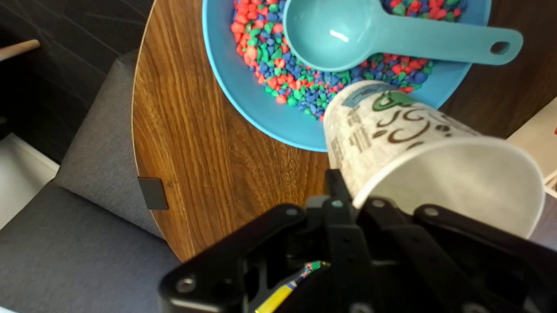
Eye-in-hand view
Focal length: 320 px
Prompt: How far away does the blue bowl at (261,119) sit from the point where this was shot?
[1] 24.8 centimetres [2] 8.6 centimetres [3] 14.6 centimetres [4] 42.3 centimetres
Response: [1] 24.8 centimetres

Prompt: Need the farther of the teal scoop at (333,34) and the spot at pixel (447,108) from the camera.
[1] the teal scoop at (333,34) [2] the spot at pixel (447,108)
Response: [2] the spot at pixel (447,108)

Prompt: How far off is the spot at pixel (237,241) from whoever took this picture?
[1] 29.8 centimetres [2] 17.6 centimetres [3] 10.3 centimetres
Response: [3] 10.3 centimetres

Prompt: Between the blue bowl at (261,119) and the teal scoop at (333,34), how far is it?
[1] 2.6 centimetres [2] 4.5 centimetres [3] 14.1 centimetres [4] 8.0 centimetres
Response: [4] 8.0 centimetres

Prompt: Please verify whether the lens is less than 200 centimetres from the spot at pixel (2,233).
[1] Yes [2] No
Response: [1] Yes

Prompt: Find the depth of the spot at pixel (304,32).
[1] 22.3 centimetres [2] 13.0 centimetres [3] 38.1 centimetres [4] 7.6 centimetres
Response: [1] 22.3 centimetres

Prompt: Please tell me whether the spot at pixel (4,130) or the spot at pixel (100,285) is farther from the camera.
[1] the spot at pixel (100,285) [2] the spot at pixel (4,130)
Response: [2] the spot at pixel (4,130)

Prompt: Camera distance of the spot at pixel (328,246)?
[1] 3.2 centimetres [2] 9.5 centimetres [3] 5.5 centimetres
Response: [2] 9.5 centimetres

